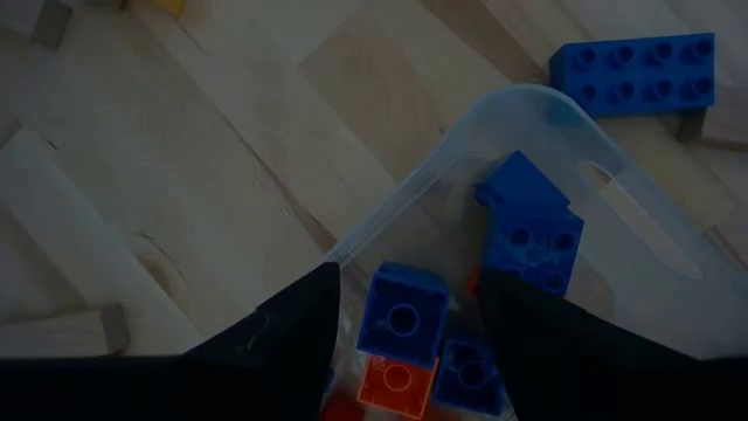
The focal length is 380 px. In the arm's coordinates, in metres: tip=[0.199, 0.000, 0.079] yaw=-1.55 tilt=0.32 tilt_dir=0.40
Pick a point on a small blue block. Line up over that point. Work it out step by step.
Small blue block: pixel (409, 292)
Spot straight below the gripper: (418, 238)
Error right in the image ≈ -0.003 m
Error up in the image ≈ -0.017 m
Image right, in the arm's axes = (cos(yaw), sin(yaw)) = (cos(-1.55), sin(-1.55)) = (0.021, -1.000)
Image up, in the arm's axes = (-sin(yaw), cos(yaw)) = (1.000, 0.021)
Move = error right × image right + error up × image up = -0.003 × (0.021, -1.000) + (-0.017) × (1.000, 0.021) = (-0.017, 0.003) m
Target = tip + move = (0.199, 0.000) + (-0.017, 0.003) = (0.182, 0.003) m
Length of the move = √((-0.017)² + 0.003²) = 0.017 m
Lined up already (within 0.02 m)? 0.017 < 0.02, so yes
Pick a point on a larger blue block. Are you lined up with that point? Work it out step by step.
Larger blue block: pixel (645, 75)
Spot straight below the gripper: (418, 238)
Error right in the image ≈ 0.101 m
Error up in the image ≈ 0.077 m
Image right, in the arm's axes = (cos(yaw), sin(yaw)) = (cos(-1.55), sin(-1.55)) = (0.021, -1.000)
Image up, in the arm's axes = (-sin(yaw), cos(yaw)) = (1.000, 0.021)
Move = error right × image right + error up × image up = 0.101 × (0.021, -1.000) + 0.077 × (1.000, 0.021) = (0.079, -0.099) m
Target = tip + move = (0.199, 0.000) + (0.079, -0.099) = (0.278, -0.099) m
Length of the move = √(0.079² + (-0.099)²) = 0.127 m
Lined up (within 0.02 m)? 0.127 ≥ 0.02, so no
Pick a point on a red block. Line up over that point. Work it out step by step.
Red block: pixel (395, 385)
Spot straight below the gripper: (418, 238)
Error right in the image ≈ -0.010 m
Error up in the image ≈ -0.066 m
Image right, in the arm's axes = (cos(yaw), sin(yaw)) = (cos(-1.55), sin(-1.55)) = (0.021, -1.000)
Image up, in the arm's axes = (-sin(yaw), cos(yaw)) = (1.000, 0.021)
Move = error right × image right + error up × image up = -0.010 × (0.021, -1.000) + (-0.066) × (1.000, 0.021) = (-0.066, 0.009) m
Target = tip + move = (0.199, 0.000) + (-0.066, 0.009) = (0.133, 0.009) m
Length of the move = √((-0.066)² + 0.009²) = 0.067 m
Lined up already (within 0.02 m)? 0.067 ≥ 0.02, so no
